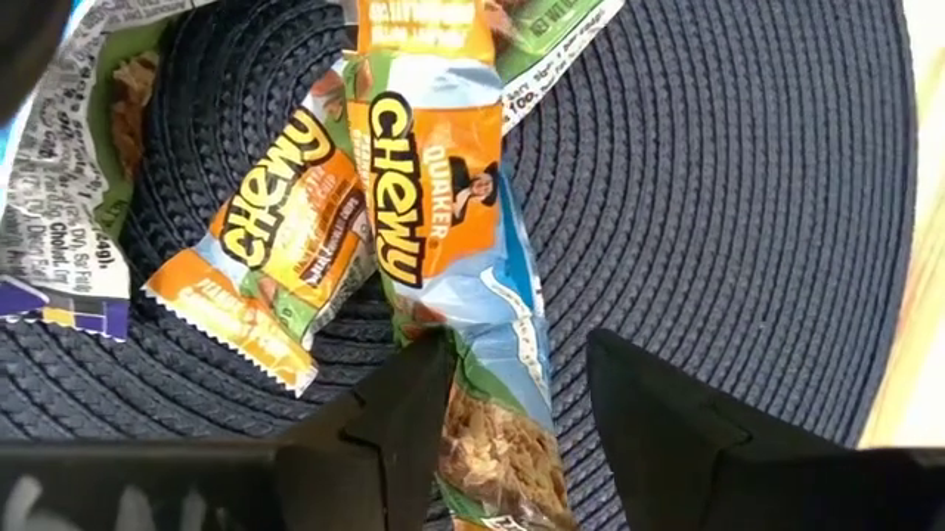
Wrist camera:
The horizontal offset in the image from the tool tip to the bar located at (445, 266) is 1.6 centimeters to the left.
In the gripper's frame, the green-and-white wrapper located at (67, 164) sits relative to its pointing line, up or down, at 4.3 centimeters up.
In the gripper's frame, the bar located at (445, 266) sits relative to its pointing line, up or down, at 2.5 centimeters up.
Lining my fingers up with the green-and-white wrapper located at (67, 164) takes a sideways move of 8.9 centimeters to the left.
